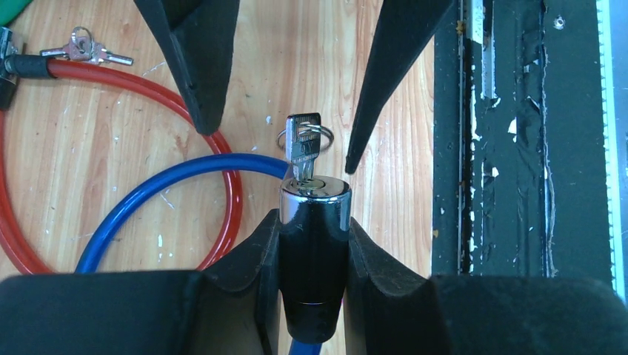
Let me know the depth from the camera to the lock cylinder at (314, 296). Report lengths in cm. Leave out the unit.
10.9
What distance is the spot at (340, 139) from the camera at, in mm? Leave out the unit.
260
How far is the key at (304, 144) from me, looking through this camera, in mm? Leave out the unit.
104
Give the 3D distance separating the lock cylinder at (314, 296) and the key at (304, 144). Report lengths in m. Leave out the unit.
0.051
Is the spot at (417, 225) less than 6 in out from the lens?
no
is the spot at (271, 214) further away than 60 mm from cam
yes
